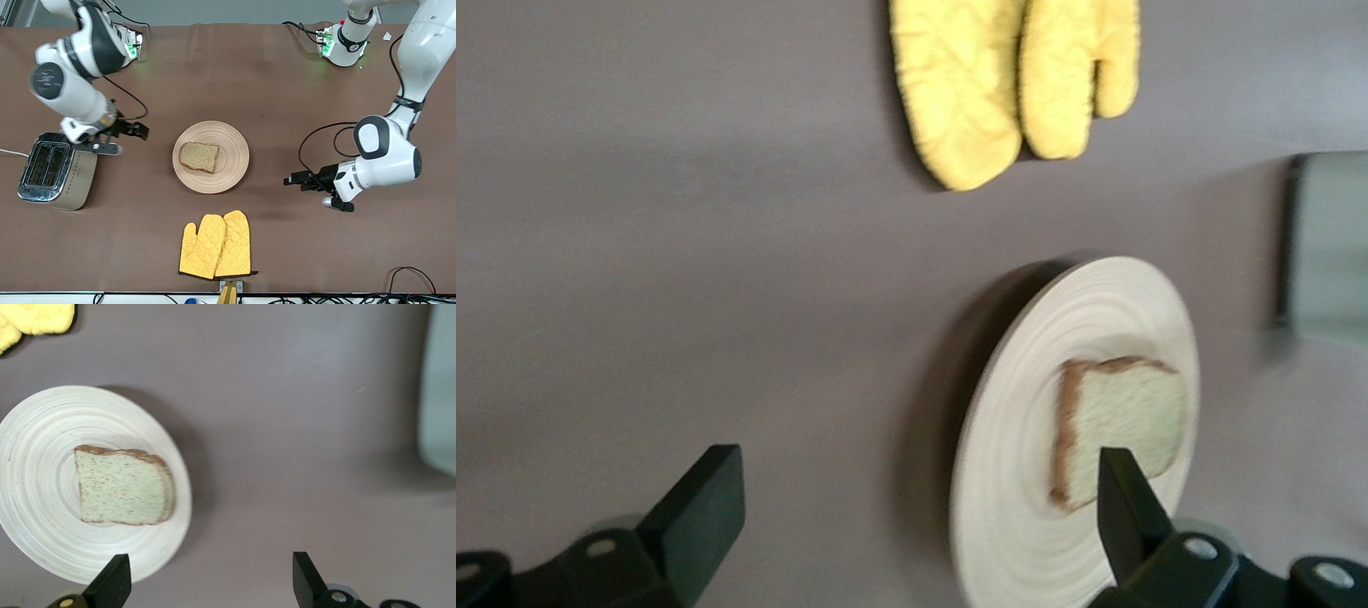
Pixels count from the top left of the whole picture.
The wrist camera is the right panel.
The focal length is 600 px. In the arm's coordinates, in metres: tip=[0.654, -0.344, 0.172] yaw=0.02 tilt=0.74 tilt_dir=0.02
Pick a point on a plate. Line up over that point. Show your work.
Plate: at (1014, 495)
Spot straight below the gripper: (697, 361)
Gap right in the picture ≈ 0.214 m
Gap up in the picture ≈ -0.139 m
Picture right, in the arm's axes = (cos(yaw), sin(yaw)) = (cos(0.02), sin(0.02)) = (1.000, 0.020)
Picture up, in the arm's axes = (-sin(yaw), cos(yaw)) = (-0.020, 1.000)
Move = gap right × picture right + gap up × picture up = 0.214 × (1.000, 0.020) + (-0.139) × (-0.020, 1.000) = (0.217, -0.135) m
New position = tip + move = (0.654, -0.344) + (0.217, -0.135) = (0.871, -0.479) m
Length of the move = √(0.217² + (-0.135)²) = 0.256 m
Lined up before the move (within 0.02 m)? 0.256 ≥ 0.02, so no
